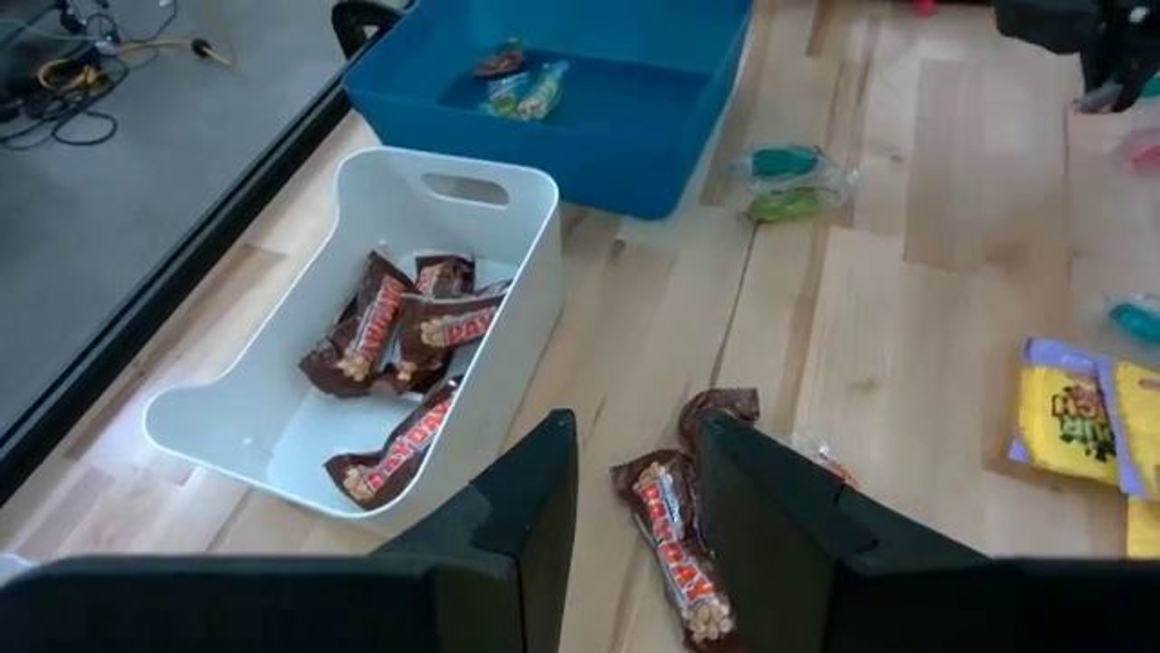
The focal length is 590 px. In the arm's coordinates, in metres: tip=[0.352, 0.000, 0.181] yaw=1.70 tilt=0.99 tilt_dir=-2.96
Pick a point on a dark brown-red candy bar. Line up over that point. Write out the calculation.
Dark brown-red candy bar: at (372, 474)
Where the gripper would land: (645, 627)
Offset right in the picture ≈ -0.128 m
Offset up in the picture ≈ 0.065 m
Picture right, in the arm's axes = (cos(yaw), sin(yaw)) = (cos(1.70), sin(1.70)) = (-0.129, 0.992)
Picture up, in the arm's axes = (-sin(yaw), cos(yaw)) = (-0.992, -0.129)
Move = offset right × picture right + offset up × picture up = -0.128 × (-0.129, 0.992) + 0.065 × (-0.992, -0.129) = (-0.048, -0.135) m
New position = tip + move = (0.352, 0.000) + (-0.048, -0.135) = (0.304, -0.135) m
Distance to move = √((-0.048)² + (-0.135)²) = 0.143 m
Lined up before the move (within 0.02 m)? 0.143 ≥ 0.02, so no
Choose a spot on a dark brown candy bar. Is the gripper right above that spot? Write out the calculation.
Dark brown candy bar: at (444, 271)
Where the gripper would land: (645, 627)
Offset right in the picture ≈ -0.107 m
Offset up in the picture ≈ 0.189 m
Picture right, in the arm's axes = (cos(yaw), sin(yaw)) = (cos(1.70), sin(1.70)) = (-0.129, 0.992)
Picture up, in the arm's axes = (-sin(yaw), cos(yaw)) = (-0.992, -0.129)
Move = offset right × picture right + offset up × picture up = -0.107 × (-0.129, 0.992) + 0.189 × (-0.992, -0.129) = (-0.174, -0.131) m
New position = tip + move = (0.352, 0.000) + (-0.174, -0.131) = (0.178, -0.131) m
Distance to move = √((-0.174)² + (-0.131)²) = 0.218 m
Lined up (within 0.02 m)? 0.218 ≥ 0.02, so no
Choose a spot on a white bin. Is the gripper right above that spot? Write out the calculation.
White bin: at (251, 425)
Where the gripper would land: (645, 627)
Offset right in the picture ≈ -0.201 m
Offset up in the picture ≈ 0.096 m
Picture right, in the arm's axes = (cos(yaw), sin(yaw)) = (cos(1.70), sin(1.70)) = (-0.129, 0.992)
Picture up, in the arm's axes = (-sin(yaw), cos(yaw)) = (-0.992, -0.129)
Move = offset right × picture right + offset up × picture up = -0.201 × (-0.129, 0.992) + 0.096 × (-0.992, -0.129) = (-0.069, -0.212) m
New position = tip + move = (0.352, 0.000) + (-0.069, -0.212) = (0.283, -0.212) m
Distance to move = √((-0.069)² + (-0.212)²) = 0.223 m
Lined up (within 0.02 m)? 0.223 ≥ 0.02, so no
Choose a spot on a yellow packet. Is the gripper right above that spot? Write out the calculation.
Yellow packet: at (1064, 438)
Where the gripper would land: (645, 627)
Offset right in the picture ≈ 0.199 m
Offset up in the picture ≈ 0.071 m
Picture right, in the arm's axes = (cos(yaw), sin(yaw)) = (cos(1.70), sin(1.70)) = (-0.129, 0.992)
Picture up, in the arm's axes = (-sin(yaw), cos(yaw)) = (-0.992, -0.129)
Move = offset right × picture right + offset up × picture up = 0.199 × (-0.129, 0.992) + 0.071 × (-0.992, -0.129) = (-0.096, 0.188) m
New position = tip + move = (0.352, 0.000) + (-0.096, 0.188) = (0.256, 0.188) m
Distance to move = √((-0.096)² + 0.188²) = 0.211 m
Lined up (within 0.02 m)? 0.211 ≥ 0.02, so no
